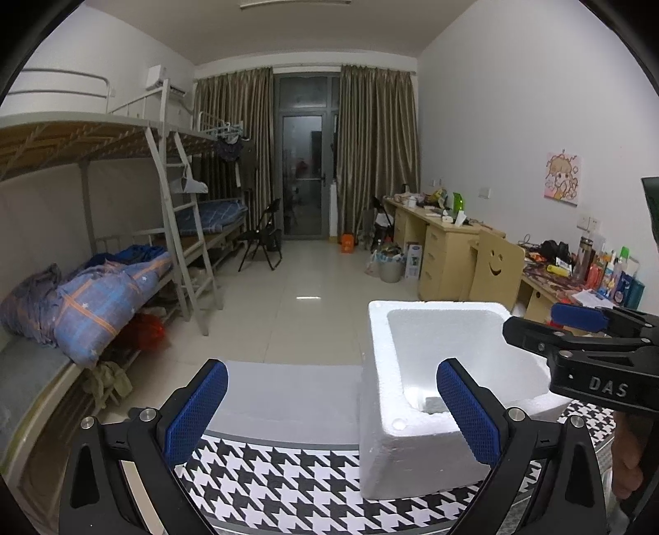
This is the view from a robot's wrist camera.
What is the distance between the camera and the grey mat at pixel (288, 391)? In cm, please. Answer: ~35.8 centimeters
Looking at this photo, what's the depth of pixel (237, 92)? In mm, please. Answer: ~2677 millimeters
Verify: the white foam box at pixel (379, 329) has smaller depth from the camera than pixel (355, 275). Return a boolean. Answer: true
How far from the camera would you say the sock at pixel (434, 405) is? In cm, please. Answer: ~28.4 centimeters
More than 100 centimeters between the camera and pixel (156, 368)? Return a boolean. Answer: true
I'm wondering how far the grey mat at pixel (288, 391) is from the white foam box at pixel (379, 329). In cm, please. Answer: ~20.3 centimeters
